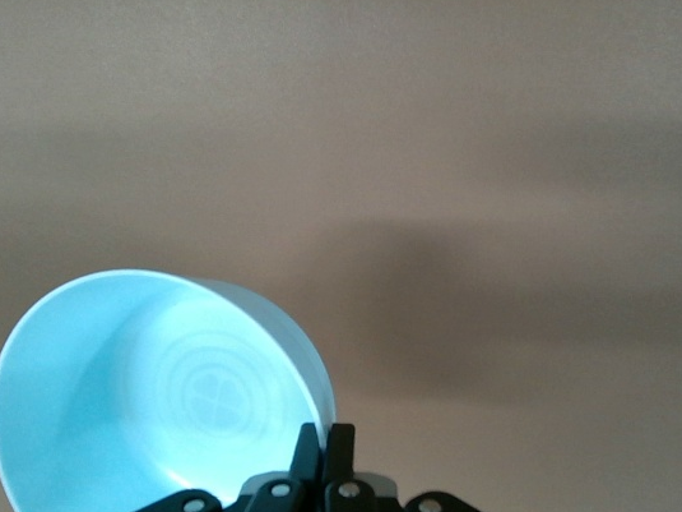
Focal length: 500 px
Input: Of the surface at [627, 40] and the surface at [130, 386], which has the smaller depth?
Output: The surface at [130, 386].
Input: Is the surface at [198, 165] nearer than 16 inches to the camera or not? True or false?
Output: True.
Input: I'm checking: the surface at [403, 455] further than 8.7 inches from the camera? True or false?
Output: True.
